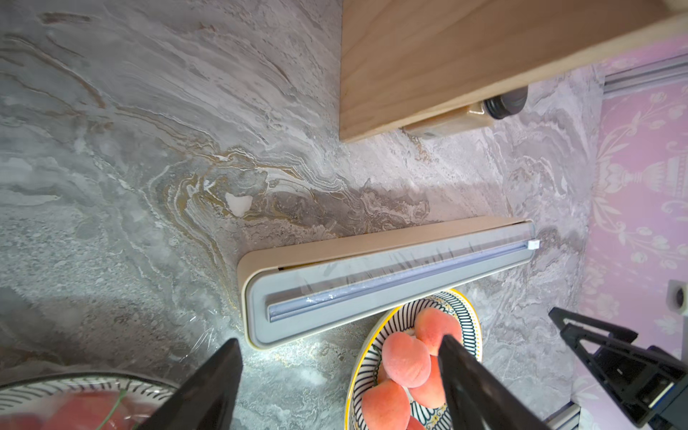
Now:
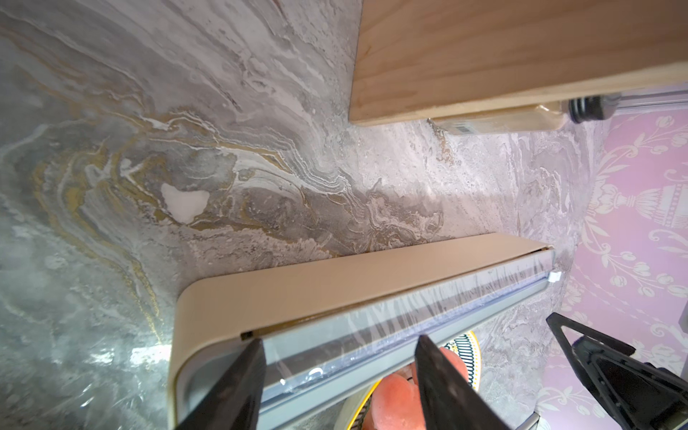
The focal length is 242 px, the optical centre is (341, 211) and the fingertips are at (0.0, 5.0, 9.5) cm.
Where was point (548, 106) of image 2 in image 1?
[474, 110]
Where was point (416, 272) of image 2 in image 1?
[400, 239]
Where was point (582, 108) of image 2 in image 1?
[494, 107]
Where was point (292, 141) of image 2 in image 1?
[302, 159]
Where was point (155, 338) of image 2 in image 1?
[225, 291]
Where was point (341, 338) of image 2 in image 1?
[342, 276]
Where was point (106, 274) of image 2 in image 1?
[198, 249]
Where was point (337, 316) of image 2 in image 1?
[337, 262]
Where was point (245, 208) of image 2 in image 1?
[275, 205]
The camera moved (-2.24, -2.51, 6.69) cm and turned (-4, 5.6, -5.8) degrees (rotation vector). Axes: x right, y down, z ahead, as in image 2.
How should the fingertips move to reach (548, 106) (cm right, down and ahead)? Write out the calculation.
In image 1: (474, 110)
Lens distortion: small
With the camera's turn undone = (474, 110) rotated by (4, -5.6, 5.8) degrees = (458, 108)
Disparity in x = 458 - 548 = -90 px
Pixels from centre = 458 - 341 = 117 px
Depth = (focal length * move right - pixels from centre * move ahead) / disparity = (242 * (-2.24) - 117 * 6.69) / (-90) = (-542.08 - 782.73) / (-90) = -1324.81 / (-90) = 14.7 cm
Right of the camera: about 12.7 cm
Down from the camera: about -6.0 cm
Offset = (right, down, depth) - fingertips = (12.7, -6.0, 14.7) - (0.0, 5.0, 9.5) = (12.7, -11.0, 5.2) cm
Would closing now pinch that exact spot? no
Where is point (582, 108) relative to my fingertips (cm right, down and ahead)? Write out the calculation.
In image 1: (494, 107)
Lens distortion: small
With the camera's turn undone = (494, 107) rotated by (4, -5.6, 5.8) degrees = (477, 108)
Disparity in x = 477 - 582 = -105 px
Pixels from centre = 477 - 341 = 136 px
Depth = (focal length * move right - pixels from centre * move ahead) / disparity = (242 * (-2.24) - 136 * 6.69) / (-105) = (-542.08 - 909.84) / (-105) = -1451.92 / (-105) = 13.8 cm
Right of the camera: about 13.8 cm
Down from the camera: about -5.5 cm
Offset = (right, down, depth) - fingertips = (13.8, -5.5, 13.8) - (0.0, 5.0, 9.5) = (13.8, -10.5, 4.3) cm
Would closing now pinch that exact spot? no
